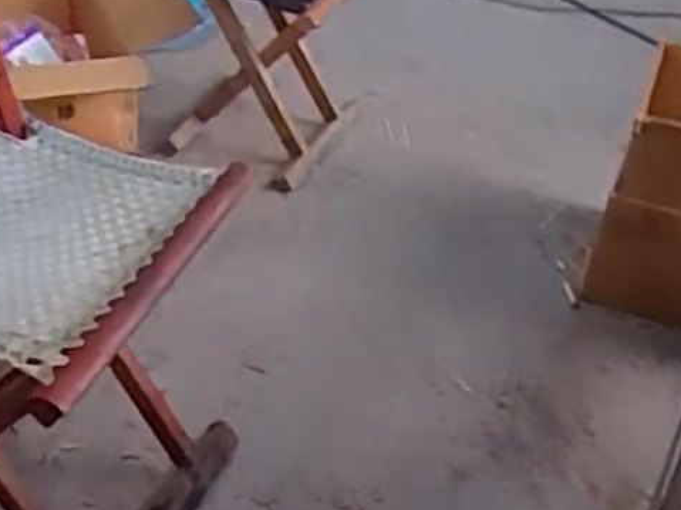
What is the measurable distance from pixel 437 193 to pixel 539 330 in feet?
1.164

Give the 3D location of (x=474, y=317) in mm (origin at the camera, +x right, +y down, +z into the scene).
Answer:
(197, 93, 1519)

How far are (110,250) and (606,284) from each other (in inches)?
33.76

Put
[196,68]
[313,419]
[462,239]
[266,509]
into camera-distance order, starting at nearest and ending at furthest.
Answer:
1. [266,509]
2. [313,419]
3. [462,239]
4. [196,68]

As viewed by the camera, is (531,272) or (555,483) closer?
(555,483)

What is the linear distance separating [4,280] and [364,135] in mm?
1073

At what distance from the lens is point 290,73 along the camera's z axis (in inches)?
72.58

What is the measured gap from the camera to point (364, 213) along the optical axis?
169.5 cm

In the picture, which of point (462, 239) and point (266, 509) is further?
point (462, 239)

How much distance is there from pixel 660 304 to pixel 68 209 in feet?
2.997

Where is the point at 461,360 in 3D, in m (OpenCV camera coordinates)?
(0.168, 0.147, 1.429)

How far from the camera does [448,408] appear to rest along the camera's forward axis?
1354 millimetres

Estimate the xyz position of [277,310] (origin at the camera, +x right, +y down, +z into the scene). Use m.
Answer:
(-0.092, 0.081, 1.467)

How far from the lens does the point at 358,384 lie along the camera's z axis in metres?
1.373

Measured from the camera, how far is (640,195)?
144.7cm

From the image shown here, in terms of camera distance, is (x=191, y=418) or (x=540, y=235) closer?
(x=191, y=418)

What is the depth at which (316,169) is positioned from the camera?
5.794ft

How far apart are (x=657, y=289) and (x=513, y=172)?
0.443m

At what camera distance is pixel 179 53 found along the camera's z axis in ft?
6.750

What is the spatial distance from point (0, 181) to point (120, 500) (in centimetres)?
43.8

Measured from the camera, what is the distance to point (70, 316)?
844 millimetres

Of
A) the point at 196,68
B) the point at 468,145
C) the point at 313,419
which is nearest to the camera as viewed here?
the point at 313,419

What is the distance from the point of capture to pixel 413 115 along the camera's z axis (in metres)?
1.887
